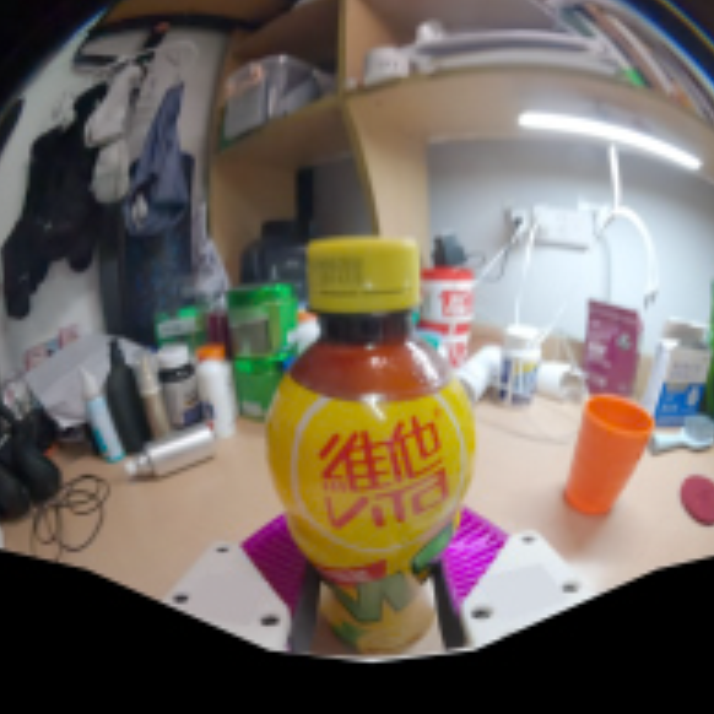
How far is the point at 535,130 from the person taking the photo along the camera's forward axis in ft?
1.314

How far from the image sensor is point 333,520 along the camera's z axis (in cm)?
6.3

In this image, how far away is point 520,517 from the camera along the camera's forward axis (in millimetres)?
227

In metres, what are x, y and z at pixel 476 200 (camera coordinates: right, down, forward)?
(0.257, -0.348, 0.612)

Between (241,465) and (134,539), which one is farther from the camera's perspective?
(241,465)

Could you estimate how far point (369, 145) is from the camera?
414 millimetres

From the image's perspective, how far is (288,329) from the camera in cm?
40.6

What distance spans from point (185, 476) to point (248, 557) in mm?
269

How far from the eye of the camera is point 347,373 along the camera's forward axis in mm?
64

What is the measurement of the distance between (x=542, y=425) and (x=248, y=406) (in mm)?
398

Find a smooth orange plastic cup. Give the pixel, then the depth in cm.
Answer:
[609, 450], 18.5 cm

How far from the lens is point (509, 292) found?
2.072 ft

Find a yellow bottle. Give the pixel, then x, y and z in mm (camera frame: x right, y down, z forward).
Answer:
(369, 439), at (2, 16, 60)

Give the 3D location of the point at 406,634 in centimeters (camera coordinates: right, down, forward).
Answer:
(2.1, 12.7, 10.4)

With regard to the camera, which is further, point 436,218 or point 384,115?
point 436,218

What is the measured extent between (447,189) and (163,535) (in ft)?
2.582

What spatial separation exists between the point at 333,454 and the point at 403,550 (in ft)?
0.110

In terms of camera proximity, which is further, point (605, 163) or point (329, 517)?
point (605, 163)

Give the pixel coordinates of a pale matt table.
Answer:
(513, 531)

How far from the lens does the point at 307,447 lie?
0.204 feet
